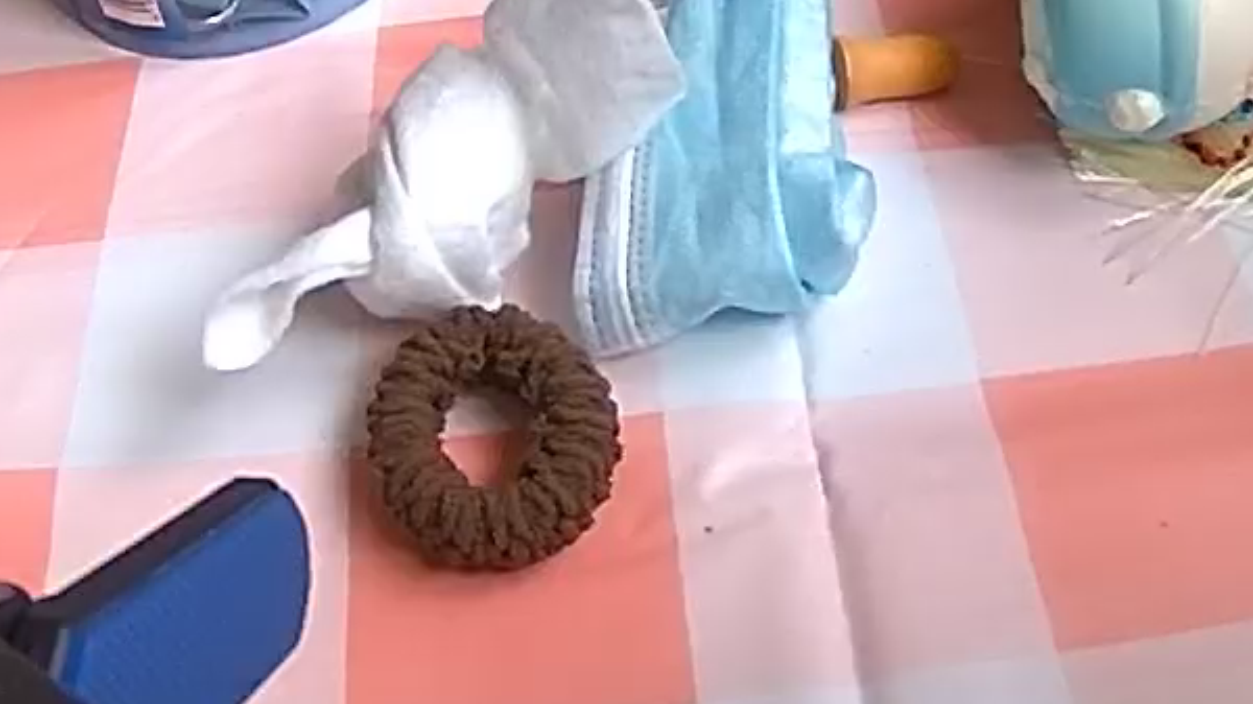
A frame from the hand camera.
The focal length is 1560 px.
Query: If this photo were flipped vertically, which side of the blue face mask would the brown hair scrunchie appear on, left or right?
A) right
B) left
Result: B
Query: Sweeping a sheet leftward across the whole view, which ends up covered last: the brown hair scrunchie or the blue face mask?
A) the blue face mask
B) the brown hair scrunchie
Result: B
